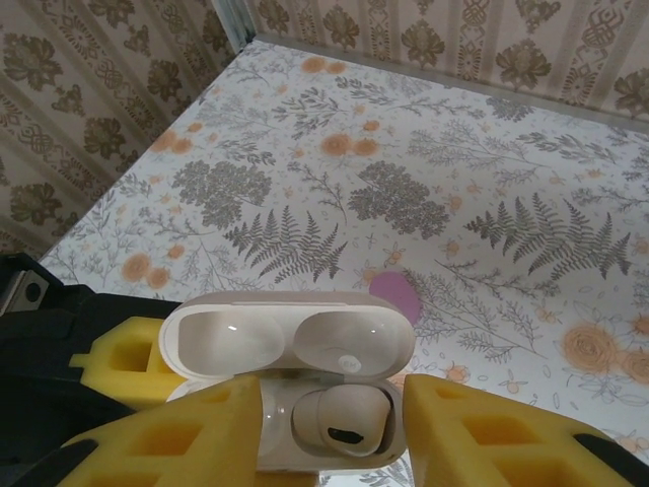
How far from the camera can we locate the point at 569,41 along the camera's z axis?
17.91 inches

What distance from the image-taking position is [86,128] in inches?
23.54

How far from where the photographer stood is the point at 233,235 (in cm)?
49.7

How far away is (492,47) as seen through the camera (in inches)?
20.22

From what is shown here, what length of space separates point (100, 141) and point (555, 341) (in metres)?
0.676

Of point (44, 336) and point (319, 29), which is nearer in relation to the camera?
point (44, 336)

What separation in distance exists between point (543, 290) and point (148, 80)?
2.140 feet

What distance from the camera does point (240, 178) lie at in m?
0.543

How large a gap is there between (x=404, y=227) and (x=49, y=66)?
1.695 ft

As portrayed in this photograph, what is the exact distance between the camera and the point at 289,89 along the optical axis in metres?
0.613

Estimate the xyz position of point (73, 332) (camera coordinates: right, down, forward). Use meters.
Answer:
(-0.068, 0.024, 0.105)

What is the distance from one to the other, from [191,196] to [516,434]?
1.751 ft

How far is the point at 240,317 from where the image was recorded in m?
0.091

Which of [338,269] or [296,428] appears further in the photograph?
[338,269]

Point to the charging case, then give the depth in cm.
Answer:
[289,340], 9.2 cm

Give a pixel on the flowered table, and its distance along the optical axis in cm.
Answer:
(456, 203), 45.3 cm

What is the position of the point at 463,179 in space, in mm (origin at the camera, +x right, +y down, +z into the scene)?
(161, -76, 467)

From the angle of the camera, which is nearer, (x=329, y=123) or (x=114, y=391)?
(x=114, y=391)

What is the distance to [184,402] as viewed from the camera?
0.077 metres
